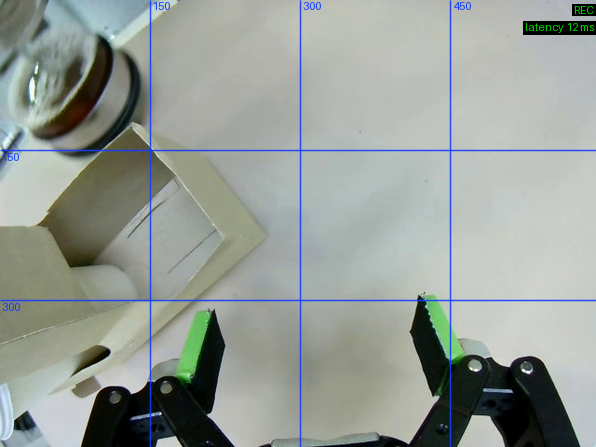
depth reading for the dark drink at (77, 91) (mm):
176
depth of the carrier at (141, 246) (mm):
258
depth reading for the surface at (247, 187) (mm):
248
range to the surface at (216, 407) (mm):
243
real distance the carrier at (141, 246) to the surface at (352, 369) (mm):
192
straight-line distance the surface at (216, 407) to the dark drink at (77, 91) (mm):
257
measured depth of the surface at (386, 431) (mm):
223
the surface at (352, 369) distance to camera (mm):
230
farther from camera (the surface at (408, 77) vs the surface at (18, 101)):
surface at (408, 77)
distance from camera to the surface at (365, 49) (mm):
240
